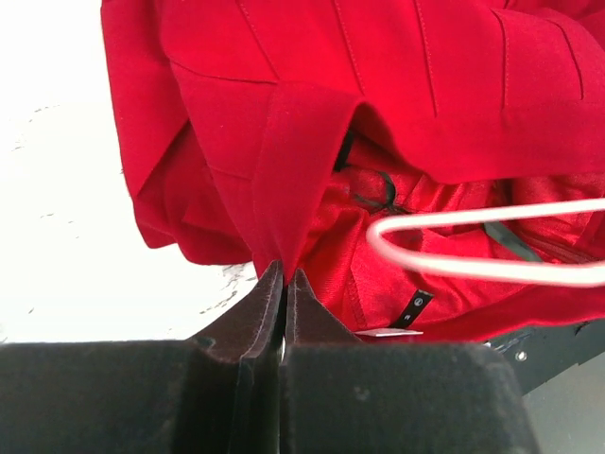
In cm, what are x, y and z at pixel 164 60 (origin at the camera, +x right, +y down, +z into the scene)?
(-7.8, -9.5, 20.4)

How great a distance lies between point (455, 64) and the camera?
0.200m

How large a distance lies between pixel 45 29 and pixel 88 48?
2.2cm

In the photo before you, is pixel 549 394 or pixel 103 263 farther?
pixel 549 394

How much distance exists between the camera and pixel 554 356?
374 mm

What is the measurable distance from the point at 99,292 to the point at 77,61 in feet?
0.463

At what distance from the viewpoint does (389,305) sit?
0.243 metres

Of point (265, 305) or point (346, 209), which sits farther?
point (346, 209)

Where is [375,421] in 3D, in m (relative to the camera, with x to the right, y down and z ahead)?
(0.006, 0.015, 0.030)

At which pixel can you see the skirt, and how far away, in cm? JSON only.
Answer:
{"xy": [302, 142], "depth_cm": 14.9}

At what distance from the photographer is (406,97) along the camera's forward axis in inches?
7.96

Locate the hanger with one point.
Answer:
(492, 246)

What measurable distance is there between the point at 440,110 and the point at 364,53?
5.3 centimetres

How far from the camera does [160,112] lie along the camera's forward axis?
0.210m

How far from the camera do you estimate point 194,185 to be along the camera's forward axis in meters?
0.226

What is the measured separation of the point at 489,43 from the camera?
7.84 inches

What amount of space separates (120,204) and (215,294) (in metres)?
0.086

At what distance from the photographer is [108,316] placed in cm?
24.2

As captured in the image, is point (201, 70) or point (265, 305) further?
point (201, 70)
